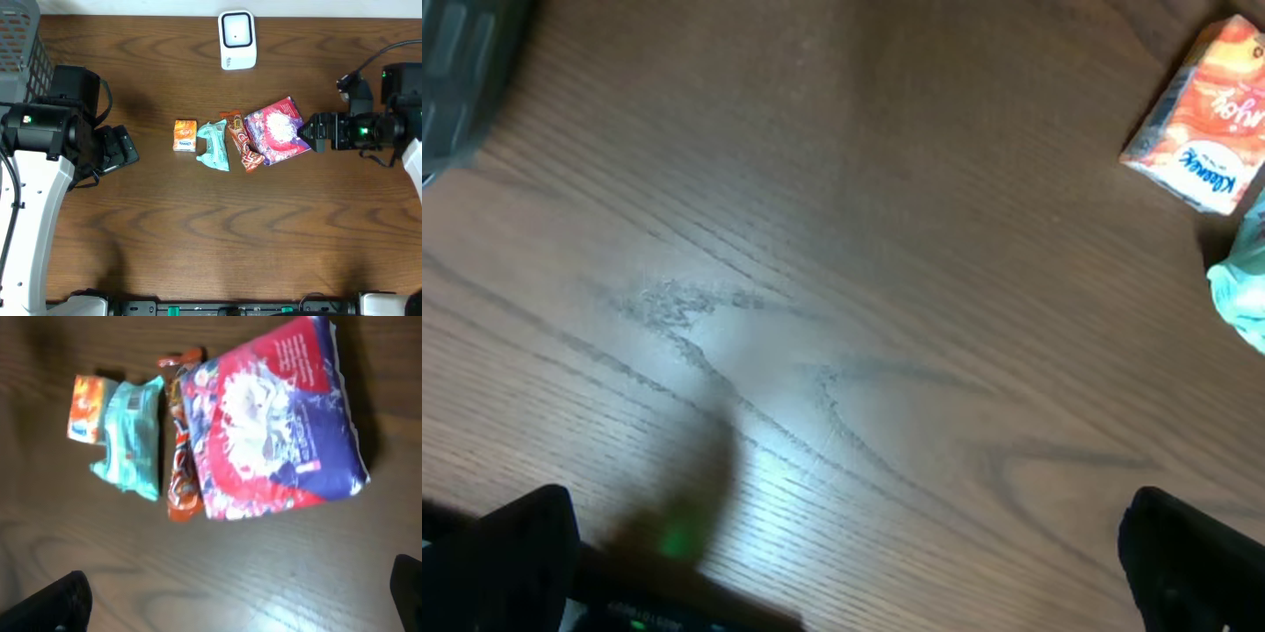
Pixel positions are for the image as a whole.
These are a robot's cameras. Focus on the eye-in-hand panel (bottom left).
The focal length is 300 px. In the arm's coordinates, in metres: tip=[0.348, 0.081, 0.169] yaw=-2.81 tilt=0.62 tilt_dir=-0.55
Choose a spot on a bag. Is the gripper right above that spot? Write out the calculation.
Bag: pixel (276, 421)
Spot straight below the gripper: (317, 528)
Gap right in the image ≈ -0.016 m
Gap up in the image ≈ 0.079 m
Image right, in the arm's axes = (cos(yaw), sin(yaw)) = (cos(-2.81), sin(-2.81)) = (-0.946, -0.326)
Image up, in the arm's axes = (-sin(yaw), cos(yaw)) = (0.326, -0.946)
Move = gap right × image right + gap up × image up = -0.016 × (-0.946, -0.326) + 0.079 × (0.326, -0.946) = (0.041, -0.070) m
New position = tip + move = (0.348, 0.081) + (0.041, -0.070) = (0.389, 0.011) m
Length of the move = √(0.041² + (-0.070)²) = 0.081 m
Lined up (within 0.02 m)? 0.081 ≥ 0.02, so no
